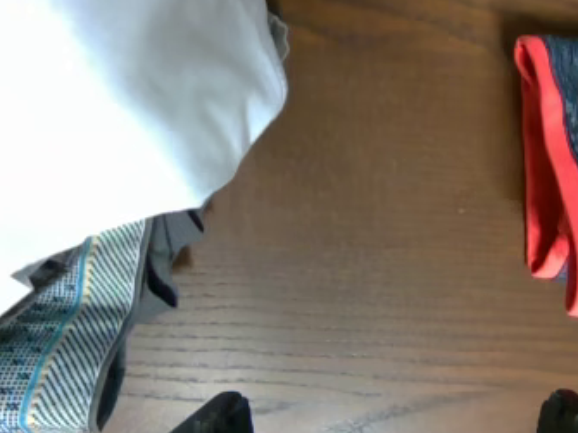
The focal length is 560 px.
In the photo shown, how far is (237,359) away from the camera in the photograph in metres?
0.287

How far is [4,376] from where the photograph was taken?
0.209 metres

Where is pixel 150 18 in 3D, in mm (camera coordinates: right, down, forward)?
(-40, -60, 180)

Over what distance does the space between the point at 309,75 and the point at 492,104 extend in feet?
0.321

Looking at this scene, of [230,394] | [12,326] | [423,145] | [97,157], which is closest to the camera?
[230,394]

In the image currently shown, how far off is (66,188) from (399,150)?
0.524 feet

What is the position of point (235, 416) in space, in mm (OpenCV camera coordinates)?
(-8, 31, 89)

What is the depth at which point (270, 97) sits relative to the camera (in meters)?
0.210

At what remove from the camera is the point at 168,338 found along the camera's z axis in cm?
28.6

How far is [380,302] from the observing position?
289 millimetres

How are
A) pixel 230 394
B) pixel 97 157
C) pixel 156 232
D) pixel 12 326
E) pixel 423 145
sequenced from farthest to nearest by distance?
pixel 423 145
pixel 156 232
pixel 12 326
pixel 97 157
pixel 230 394

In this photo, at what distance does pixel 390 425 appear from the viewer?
0.292m

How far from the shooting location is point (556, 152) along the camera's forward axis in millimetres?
258

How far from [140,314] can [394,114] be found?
0.152 meters

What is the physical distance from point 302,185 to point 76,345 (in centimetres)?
12.3

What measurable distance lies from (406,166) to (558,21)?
0.386 feet

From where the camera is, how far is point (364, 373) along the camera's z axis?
11.43 inches

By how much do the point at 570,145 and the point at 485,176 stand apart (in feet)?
0.155

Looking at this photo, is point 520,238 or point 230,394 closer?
point 230,394

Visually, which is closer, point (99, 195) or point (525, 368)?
point (99, 195)

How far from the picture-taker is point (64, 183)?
188 mm

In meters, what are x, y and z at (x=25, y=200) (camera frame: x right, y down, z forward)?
(-0.080, -0.005, 0.192)

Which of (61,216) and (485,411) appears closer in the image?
(61,216)
